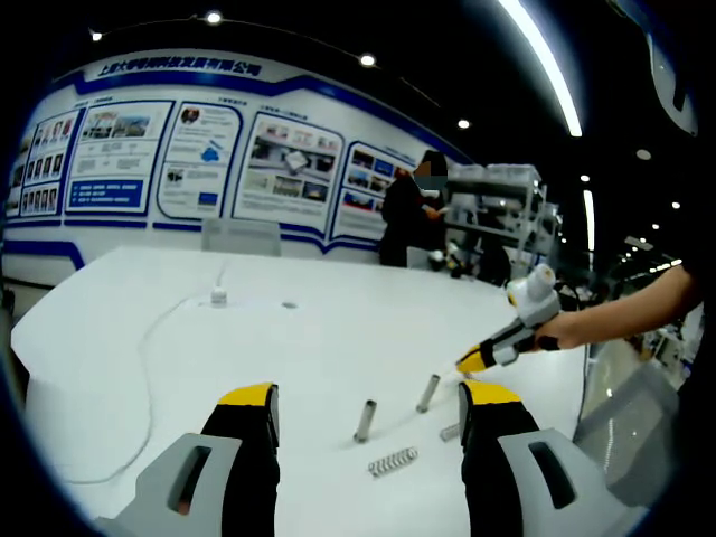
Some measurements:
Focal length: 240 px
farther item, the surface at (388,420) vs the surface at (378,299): The surface at (378,299).
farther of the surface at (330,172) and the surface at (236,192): The surface at (330,172).
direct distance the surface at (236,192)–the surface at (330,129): 1.11 meters.
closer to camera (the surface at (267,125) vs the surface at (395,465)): The surface at (395,465).
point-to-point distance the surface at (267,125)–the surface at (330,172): 0.79 meters.
